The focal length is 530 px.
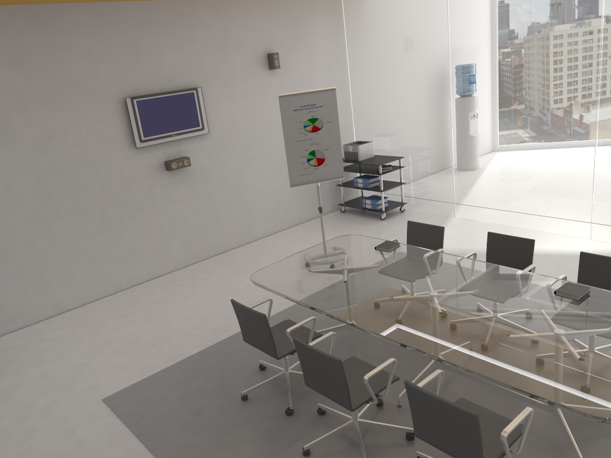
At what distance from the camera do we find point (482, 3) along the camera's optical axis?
6437 millimetres

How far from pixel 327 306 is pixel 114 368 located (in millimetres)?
2211

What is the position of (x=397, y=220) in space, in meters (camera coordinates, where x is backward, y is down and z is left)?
(-7.82, -0.12, -1.35)

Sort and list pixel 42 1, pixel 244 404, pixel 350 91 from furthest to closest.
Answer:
pixel 350 91
pixel 42 1
pixel 244 404

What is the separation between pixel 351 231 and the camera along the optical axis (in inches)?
299

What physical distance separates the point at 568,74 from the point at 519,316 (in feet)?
12.4

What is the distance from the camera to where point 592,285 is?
3991 millimetres

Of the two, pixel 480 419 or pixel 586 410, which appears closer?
pixel 586 410

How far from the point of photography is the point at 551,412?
3.37 metres

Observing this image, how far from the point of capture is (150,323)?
218 inches

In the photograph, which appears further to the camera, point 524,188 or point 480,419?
point 524,188

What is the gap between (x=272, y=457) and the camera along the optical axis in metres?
3.46

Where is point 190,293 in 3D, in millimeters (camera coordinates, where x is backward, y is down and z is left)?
(-6185, 750, 1350)

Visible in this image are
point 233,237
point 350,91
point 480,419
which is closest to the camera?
point 480,419

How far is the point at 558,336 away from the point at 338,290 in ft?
5.13

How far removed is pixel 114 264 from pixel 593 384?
530cm

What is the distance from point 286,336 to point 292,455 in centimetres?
77

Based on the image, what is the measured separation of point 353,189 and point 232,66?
3.00 meters

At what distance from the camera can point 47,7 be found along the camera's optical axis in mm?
5478

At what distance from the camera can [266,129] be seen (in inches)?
297

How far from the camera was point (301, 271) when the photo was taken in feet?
14.8

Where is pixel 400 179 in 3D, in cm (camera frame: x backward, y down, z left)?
(-823, -77, -147)

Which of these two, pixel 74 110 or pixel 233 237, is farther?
pixel 233 237
